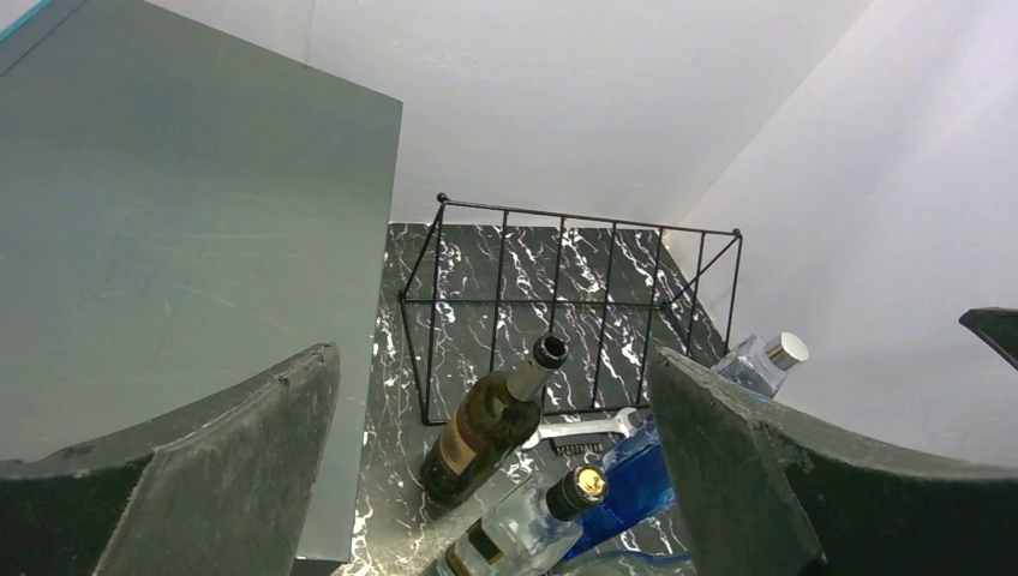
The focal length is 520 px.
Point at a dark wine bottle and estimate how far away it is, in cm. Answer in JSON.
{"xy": [496, 417], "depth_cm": 47.1}
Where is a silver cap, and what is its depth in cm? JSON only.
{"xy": [786, 348], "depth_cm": 49.6}
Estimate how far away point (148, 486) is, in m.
0.065
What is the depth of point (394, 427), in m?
0.634
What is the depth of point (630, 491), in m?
0.489
